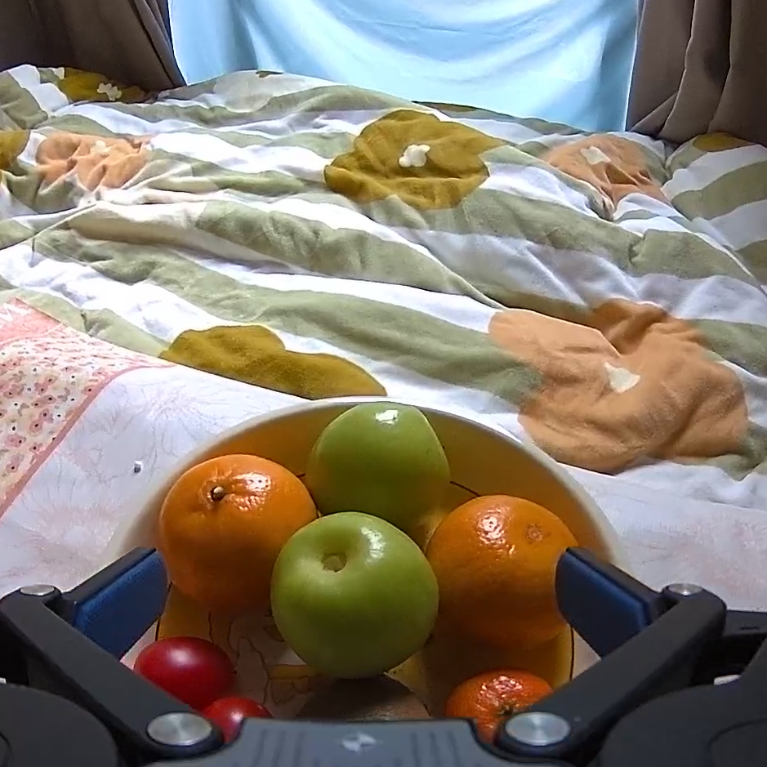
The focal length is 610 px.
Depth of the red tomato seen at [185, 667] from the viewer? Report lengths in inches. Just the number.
7.3
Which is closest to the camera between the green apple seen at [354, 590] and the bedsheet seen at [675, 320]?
green apple
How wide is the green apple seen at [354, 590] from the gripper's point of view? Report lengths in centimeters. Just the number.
5.0
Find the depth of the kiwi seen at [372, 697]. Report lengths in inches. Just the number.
6.8
